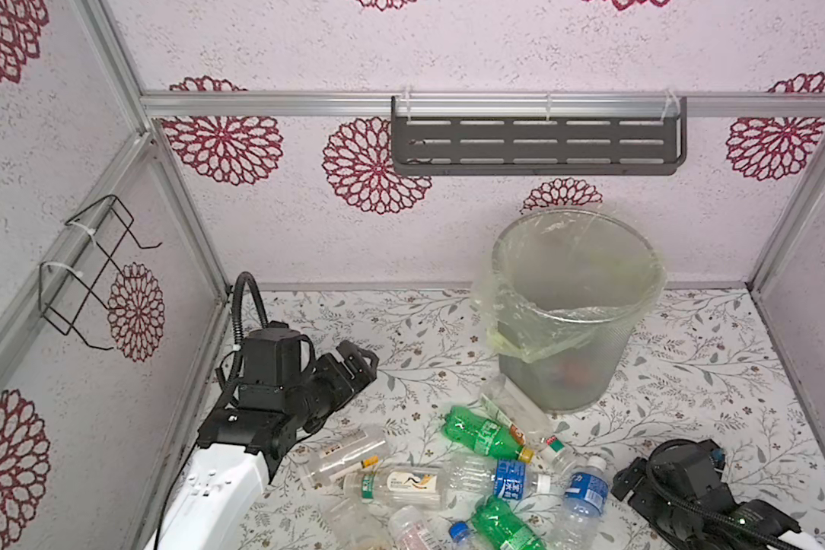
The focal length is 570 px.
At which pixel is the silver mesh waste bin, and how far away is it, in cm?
(569, 306), 81.2 cm
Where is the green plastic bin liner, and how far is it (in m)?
(534, 302), 0.820 m
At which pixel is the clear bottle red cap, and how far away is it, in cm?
(425, 543), 82.7 cm
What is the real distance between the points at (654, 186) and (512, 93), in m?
0.349
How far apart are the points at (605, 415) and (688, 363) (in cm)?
21.9
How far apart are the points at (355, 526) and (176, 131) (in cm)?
74.8
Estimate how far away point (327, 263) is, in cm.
123.0
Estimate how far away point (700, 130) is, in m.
1.012
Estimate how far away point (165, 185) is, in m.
1.040
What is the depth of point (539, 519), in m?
0.908
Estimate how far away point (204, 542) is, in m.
0.471
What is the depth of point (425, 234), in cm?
117.8
